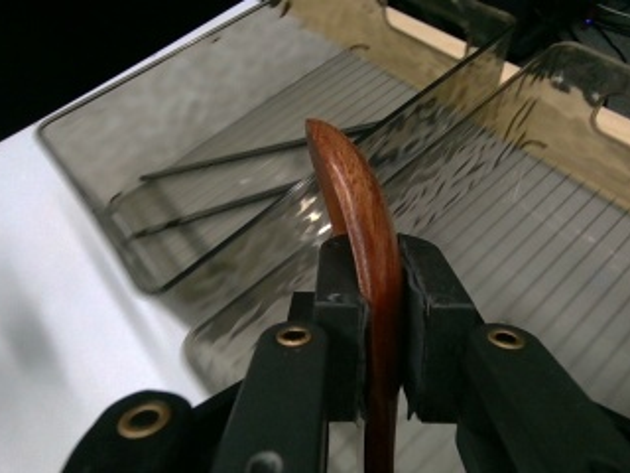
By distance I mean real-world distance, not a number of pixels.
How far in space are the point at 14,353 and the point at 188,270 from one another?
0.17 m

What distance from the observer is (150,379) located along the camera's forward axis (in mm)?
249

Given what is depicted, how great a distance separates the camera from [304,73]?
0.37 meters

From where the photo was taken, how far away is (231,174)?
32.2cm

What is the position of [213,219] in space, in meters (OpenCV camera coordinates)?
(-0.071, -0.012, 0.303)

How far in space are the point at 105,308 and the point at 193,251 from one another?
66mm

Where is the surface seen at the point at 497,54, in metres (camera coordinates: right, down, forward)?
(0.109, -0.109, 0.250)

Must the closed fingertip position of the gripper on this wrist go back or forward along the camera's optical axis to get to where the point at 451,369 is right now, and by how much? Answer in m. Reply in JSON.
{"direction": "back", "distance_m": 0.043}

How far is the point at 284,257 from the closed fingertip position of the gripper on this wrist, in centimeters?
12.0

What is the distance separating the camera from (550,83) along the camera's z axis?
0.25 m

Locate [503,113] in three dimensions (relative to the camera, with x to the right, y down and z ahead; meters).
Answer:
(0.112, -0.073, 0.249)

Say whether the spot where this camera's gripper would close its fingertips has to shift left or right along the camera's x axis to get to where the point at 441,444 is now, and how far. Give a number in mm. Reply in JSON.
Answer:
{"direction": "right", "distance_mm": 48}

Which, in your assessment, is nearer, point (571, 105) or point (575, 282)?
point (575, 282)

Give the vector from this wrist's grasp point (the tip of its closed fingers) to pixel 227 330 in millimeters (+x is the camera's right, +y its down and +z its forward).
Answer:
(-63, 47, 136)

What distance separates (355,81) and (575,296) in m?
0.23

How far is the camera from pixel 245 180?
31.7 centimetres

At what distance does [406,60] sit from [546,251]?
18.6cm

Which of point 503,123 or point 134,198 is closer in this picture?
point 503,123

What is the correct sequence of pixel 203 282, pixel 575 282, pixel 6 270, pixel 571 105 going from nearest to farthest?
1. pixel 203 282
2. pixel 575 282
3. pixel 571 105
4. pixel 6 270

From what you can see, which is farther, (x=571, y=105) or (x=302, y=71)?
(x=302, y=71)

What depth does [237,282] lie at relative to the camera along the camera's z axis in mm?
218

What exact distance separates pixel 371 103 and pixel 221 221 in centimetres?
14.8

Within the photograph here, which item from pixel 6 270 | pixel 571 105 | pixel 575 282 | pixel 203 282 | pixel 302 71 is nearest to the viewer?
pixel 203 282

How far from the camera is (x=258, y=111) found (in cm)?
35.6

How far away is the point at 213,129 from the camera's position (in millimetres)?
347

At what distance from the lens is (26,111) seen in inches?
19.18

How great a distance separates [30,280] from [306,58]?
0.27m
